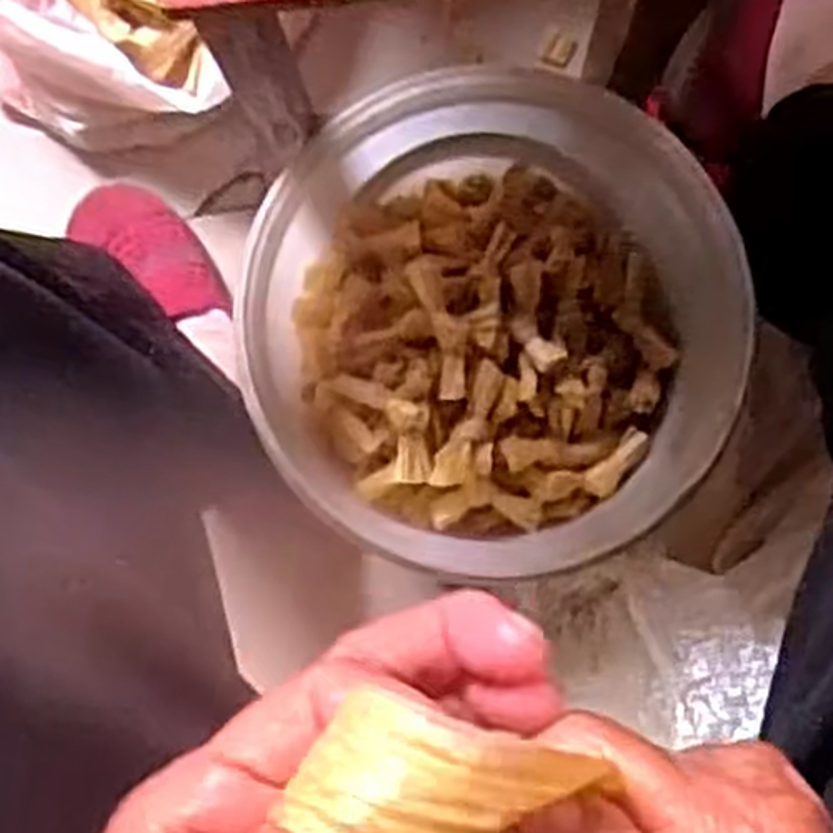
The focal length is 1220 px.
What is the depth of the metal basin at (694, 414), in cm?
63.5
